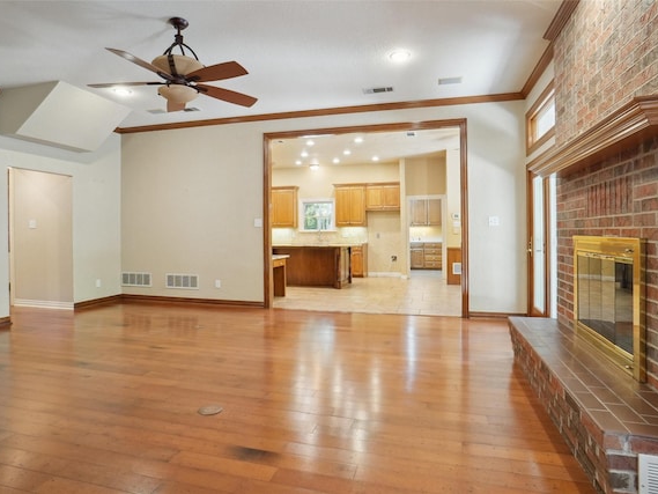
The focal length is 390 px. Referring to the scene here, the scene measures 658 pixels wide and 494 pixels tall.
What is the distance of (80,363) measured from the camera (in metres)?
3.27

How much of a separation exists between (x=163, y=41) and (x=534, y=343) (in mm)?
3962

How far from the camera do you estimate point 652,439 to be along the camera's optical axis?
1466 mm

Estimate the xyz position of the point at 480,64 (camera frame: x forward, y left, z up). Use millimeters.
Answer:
(4086, -1583, 1911)

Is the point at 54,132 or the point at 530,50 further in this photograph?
the point at 54,132

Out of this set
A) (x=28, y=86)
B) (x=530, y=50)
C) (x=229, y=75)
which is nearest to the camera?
(x=229, y=75)

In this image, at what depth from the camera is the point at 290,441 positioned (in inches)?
79.8

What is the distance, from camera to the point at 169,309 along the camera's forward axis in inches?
227

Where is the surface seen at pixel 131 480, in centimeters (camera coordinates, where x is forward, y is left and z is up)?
(169, 88, -104)

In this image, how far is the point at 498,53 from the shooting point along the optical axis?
3.86m

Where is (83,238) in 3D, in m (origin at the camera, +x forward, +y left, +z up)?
(5.93, 3.83, 0.12)

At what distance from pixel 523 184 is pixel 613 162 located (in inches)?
108

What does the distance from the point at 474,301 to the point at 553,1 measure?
336 cm

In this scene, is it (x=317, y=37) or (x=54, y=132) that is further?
(x=54, y=132)

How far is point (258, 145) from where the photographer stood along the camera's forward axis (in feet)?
19.2

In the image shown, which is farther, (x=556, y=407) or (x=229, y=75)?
(x=229, y=75)

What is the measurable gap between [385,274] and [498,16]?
25.4 feet

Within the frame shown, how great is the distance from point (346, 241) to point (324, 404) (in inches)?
325

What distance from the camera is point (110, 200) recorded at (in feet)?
20.9

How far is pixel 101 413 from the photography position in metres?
2.34

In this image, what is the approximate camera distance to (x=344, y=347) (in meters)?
3.74

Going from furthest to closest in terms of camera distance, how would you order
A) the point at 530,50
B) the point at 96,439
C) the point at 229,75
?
the point at 530,50 → the point at 229,75 → the point at 96,439

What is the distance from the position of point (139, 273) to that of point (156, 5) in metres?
4.62
